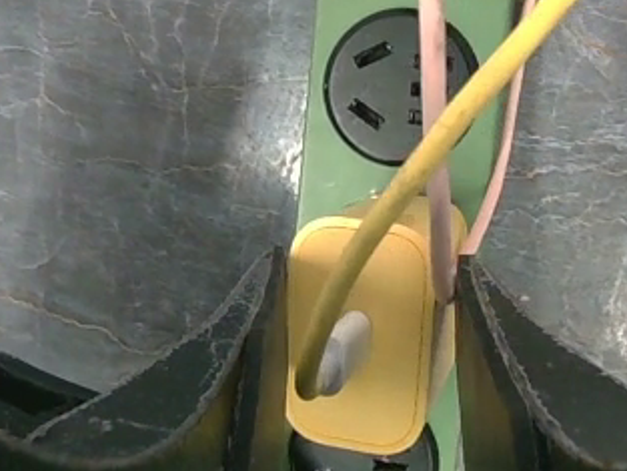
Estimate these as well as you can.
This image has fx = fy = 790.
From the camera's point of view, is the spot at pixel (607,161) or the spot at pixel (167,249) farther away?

the spot at pixel (167,249)

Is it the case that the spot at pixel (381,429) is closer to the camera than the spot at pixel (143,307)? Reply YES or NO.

YES

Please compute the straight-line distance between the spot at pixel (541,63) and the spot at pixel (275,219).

about 8.5 centimeters

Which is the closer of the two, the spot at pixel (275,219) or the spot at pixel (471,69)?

the spot at pixel (471,69)

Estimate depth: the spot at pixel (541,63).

about 19.7 centimeters

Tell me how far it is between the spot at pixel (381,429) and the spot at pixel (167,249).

about 10.5 centimeters

